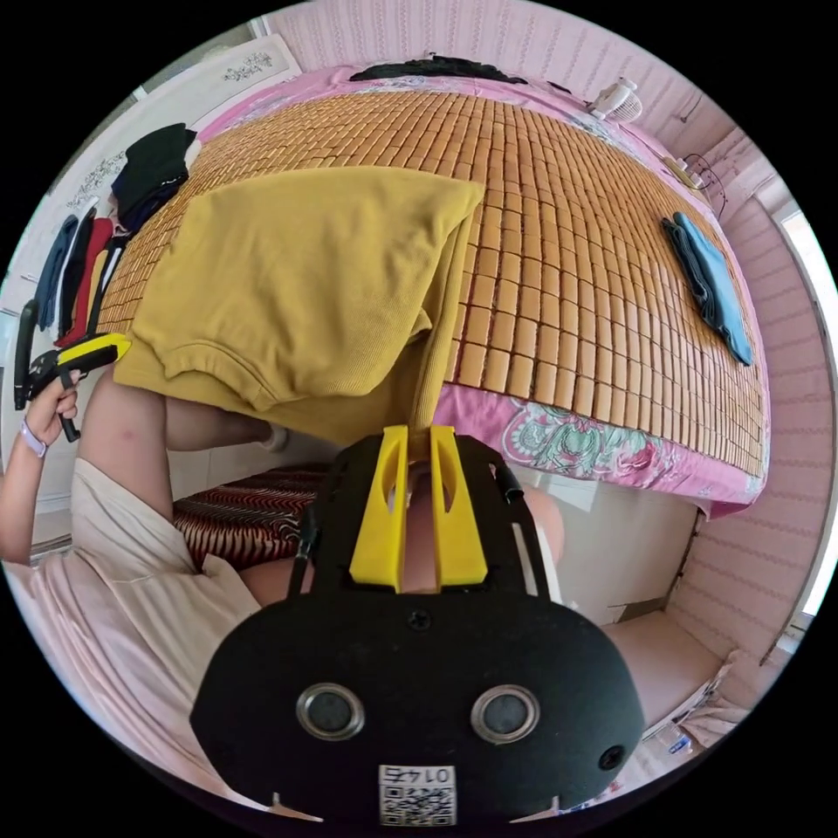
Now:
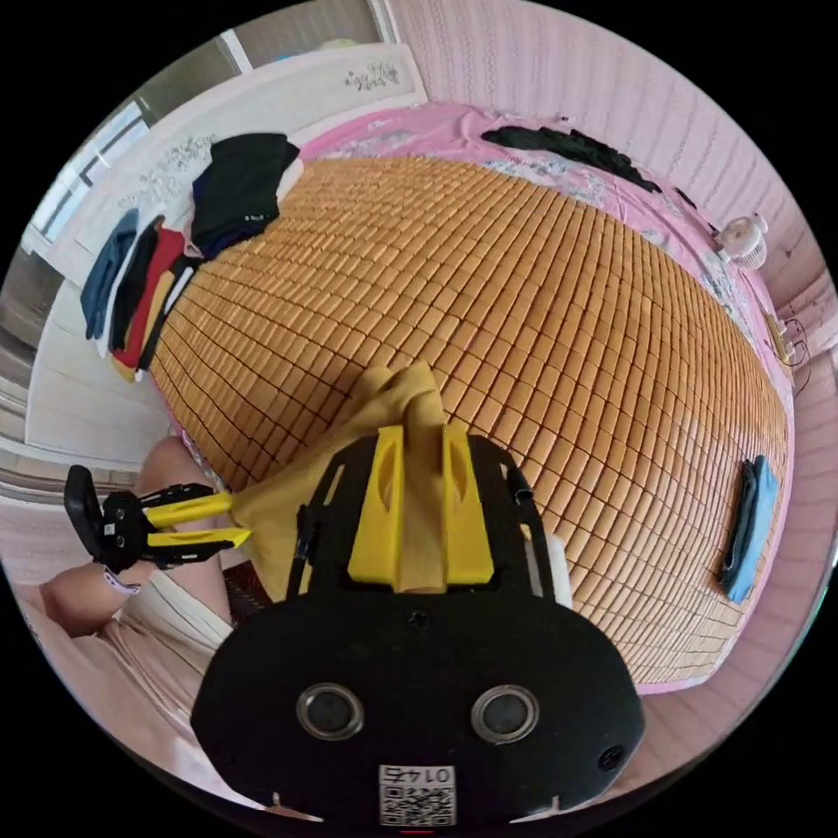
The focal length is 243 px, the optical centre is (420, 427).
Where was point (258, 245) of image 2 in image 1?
[175, 200]
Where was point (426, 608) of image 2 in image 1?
on the gripper
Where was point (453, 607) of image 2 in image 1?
on the gripper
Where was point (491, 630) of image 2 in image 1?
on the gripper
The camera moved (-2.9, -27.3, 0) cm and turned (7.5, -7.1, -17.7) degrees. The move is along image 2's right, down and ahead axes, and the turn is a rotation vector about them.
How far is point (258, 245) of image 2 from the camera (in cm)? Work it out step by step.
Same point in image 1: (175, 200)
Lens distortion: too large to triangulate
Depth by eye: about 36.4 cm
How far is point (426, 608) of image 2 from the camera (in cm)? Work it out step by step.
Same point in image 1: it moves with the camera, so can't triangulate
Depth by eye: about 4.6 cm
